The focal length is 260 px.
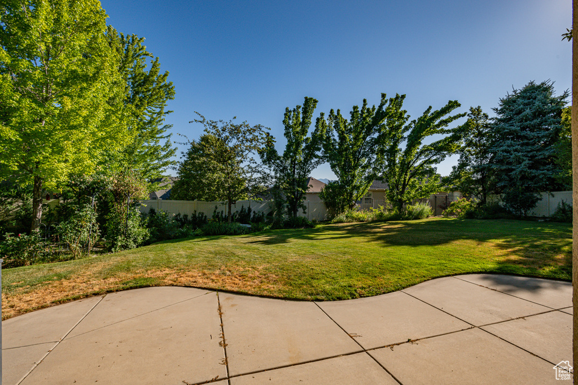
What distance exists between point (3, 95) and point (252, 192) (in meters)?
9.67

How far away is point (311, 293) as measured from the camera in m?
4.07

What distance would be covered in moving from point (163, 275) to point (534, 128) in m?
22.9

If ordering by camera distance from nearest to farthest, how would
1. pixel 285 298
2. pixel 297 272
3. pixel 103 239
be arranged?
1. pixel 285 298
2. pixel 297 272
3. pixel 103 239

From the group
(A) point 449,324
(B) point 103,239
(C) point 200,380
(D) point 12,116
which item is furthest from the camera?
(B) point 103,239

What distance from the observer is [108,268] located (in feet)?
18.6

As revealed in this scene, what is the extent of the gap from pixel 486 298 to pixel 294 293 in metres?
2.80

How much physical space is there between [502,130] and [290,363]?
21601 millimetres

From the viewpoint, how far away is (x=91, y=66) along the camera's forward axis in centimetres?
752

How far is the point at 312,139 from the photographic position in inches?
664

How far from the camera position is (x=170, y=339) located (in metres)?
2.81

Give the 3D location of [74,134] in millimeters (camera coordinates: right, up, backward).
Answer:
(-5568, 1500, -6664)

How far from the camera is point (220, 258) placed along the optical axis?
254 inches

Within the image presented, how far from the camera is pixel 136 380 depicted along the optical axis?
221 centimetres

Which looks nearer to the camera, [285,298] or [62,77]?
[285,298]

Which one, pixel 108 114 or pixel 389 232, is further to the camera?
pixel 389 232

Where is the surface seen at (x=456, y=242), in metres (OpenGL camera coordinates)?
(5.09, -1.51, -7.79)

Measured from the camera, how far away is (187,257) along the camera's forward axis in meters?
6.57

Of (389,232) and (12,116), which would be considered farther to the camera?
(389,232)

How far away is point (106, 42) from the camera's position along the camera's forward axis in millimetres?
9133

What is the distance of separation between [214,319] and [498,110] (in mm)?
23065

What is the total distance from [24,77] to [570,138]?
23645 mm

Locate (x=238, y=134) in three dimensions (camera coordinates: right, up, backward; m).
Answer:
(-2.74, 3.13, -13.92)
